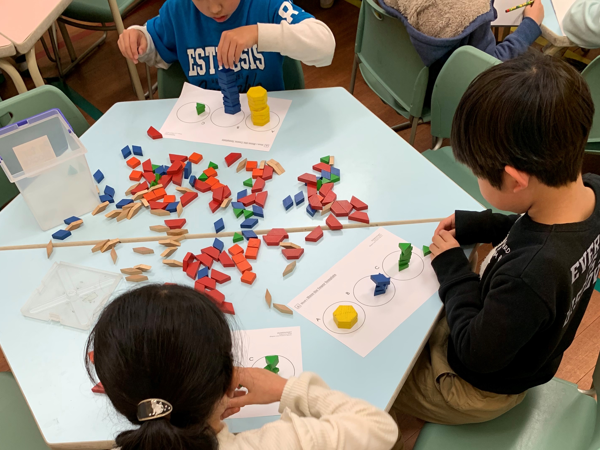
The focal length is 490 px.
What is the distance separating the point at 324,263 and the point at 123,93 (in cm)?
256

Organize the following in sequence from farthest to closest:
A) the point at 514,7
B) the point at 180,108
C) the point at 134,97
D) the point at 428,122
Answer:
the point at 134,97
the point at 428,122
the point at 514,7
the point at 180,108

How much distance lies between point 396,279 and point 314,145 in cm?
55

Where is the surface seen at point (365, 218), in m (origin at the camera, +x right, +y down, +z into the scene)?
(0.17, -0.02, 1.27)

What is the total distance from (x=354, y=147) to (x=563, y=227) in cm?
70

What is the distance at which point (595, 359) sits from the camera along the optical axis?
72.1 inches

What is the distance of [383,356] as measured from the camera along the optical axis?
1.01 m

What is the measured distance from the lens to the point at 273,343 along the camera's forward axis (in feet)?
3.44

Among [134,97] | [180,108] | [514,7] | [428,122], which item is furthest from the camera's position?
[134,97]

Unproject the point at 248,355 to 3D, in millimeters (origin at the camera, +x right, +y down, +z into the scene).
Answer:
(-108, 276, 1025)

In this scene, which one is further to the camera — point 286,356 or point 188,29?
point 188,29

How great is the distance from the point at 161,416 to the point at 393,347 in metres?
0.51

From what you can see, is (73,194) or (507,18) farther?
(507,18)

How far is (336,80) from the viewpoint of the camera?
3.21m

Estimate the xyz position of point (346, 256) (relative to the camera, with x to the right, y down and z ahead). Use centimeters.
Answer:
(12, 8, 121)

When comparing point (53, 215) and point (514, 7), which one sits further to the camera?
point (514, 7)

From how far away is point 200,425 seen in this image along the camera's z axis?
765 millimetres

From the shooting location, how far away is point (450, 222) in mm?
1227

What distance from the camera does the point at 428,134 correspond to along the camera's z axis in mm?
2798

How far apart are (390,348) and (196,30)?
1.33 metres

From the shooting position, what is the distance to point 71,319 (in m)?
1.12

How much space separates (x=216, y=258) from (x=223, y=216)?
16 centimetres

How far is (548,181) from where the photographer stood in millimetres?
911
